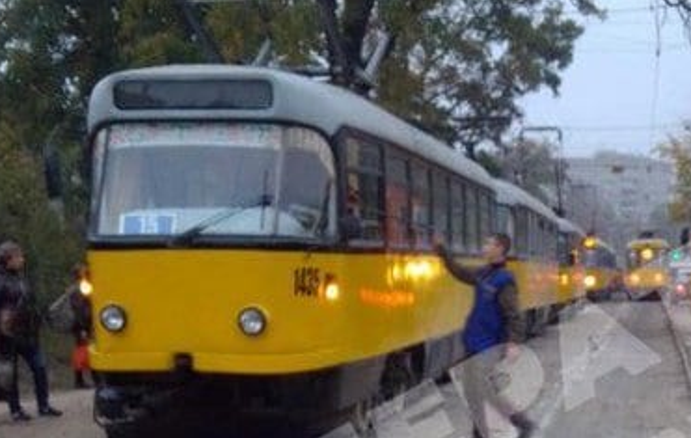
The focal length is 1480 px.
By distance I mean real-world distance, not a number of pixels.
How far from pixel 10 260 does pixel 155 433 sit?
2.40m

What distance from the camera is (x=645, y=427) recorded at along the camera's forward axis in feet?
49.7

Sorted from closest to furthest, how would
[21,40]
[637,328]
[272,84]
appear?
1. [272,84]
2. [21,40]
3. [637,328]

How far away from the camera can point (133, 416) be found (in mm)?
13219

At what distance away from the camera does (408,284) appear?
51.2ft

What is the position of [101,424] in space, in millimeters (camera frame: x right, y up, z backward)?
(-2210, -1859, -13775)

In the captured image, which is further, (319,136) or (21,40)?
(21,40)

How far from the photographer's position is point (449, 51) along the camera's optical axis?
33.4 m

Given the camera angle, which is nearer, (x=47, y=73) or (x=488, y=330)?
(x=488, y=330)

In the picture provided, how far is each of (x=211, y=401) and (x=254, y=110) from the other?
2.52m

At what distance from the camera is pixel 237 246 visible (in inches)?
472

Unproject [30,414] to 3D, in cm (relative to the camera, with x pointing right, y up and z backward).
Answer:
(-339, -211, -1642)

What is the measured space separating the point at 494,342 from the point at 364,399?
1620 mm

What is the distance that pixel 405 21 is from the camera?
2766 centimetres

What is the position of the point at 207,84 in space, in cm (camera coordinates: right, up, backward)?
(-115, 112, -1246)

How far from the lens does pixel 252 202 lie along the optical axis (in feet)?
40.1

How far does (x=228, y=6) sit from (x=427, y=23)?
498 cm

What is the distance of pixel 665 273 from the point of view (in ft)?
202

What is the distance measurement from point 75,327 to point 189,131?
16.7 ft

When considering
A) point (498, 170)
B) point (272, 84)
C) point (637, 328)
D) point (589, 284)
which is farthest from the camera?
point (589, 284)

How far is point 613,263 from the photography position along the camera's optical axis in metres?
72.7

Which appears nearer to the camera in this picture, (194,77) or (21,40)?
(194,77)

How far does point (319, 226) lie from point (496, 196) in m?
11.9
